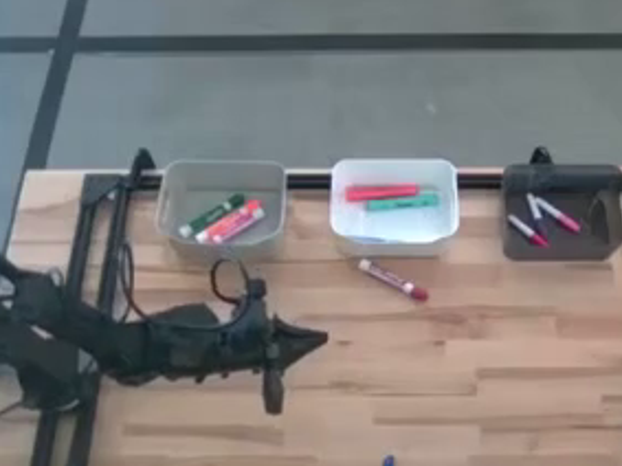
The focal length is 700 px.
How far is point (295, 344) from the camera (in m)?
0.927
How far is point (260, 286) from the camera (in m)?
0.956
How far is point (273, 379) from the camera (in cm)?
87.1
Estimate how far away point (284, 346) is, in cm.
90.7
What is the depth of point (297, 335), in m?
0.942
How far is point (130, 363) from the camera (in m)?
0.848
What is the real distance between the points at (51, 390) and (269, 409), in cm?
28.6
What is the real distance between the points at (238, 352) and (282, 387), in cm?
7.4
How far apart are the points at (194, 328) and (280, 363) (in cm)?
13.9
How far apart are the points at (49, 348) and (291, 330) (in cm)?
30.8
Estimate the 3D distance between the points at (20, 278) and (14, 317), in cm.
4.2
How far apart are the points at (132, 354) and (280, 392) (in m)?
0.185
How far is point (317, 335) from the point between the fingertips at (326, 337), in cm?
1.5
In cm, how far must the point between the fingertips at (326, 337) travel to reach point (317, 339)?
1.8
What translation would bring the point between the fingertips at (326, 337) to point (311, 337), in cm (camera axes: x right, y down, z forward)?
-2.0, -0.1, -1.5
